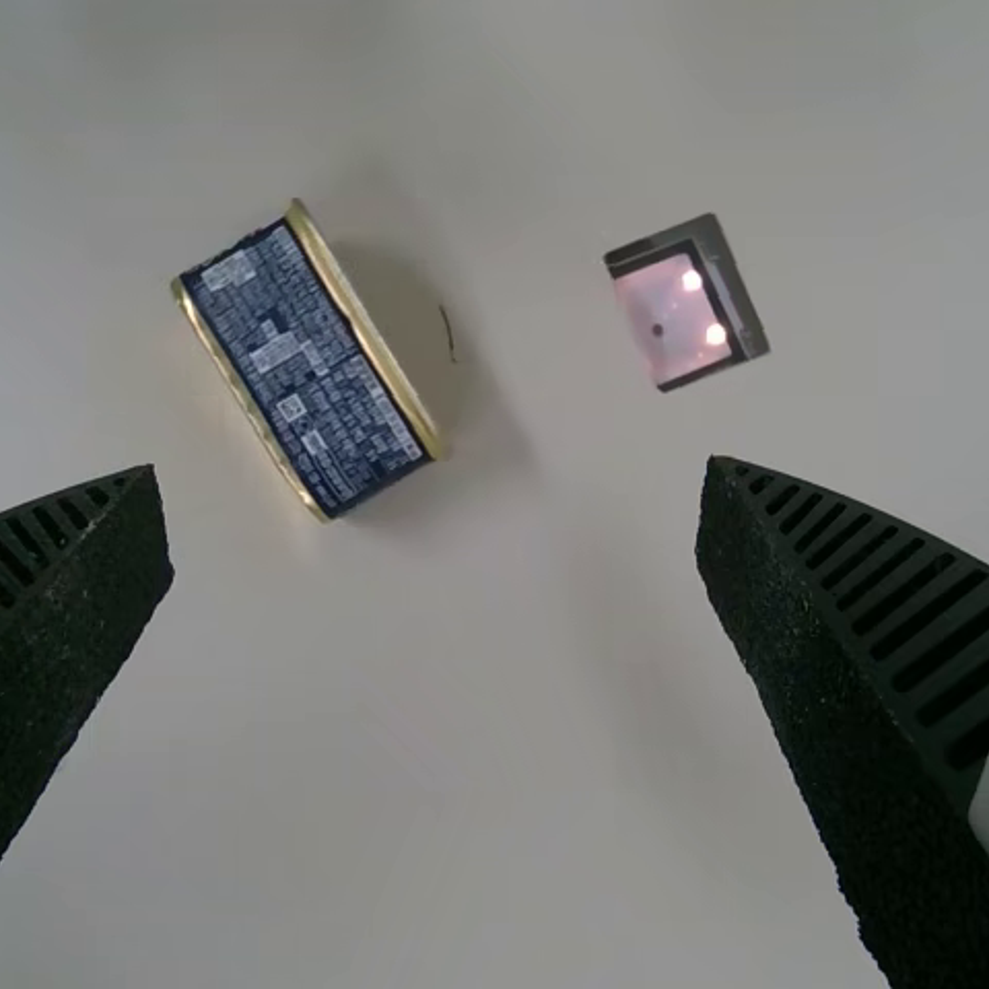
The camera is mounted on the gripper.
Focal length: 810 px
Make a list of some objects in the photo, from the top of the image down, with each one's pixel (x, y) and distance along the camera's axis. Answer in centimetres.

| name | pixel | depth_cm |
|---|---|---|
| small black square object | [680, 289] | 33.0 |
| blue tin can | [301, 355] | 25.8 |

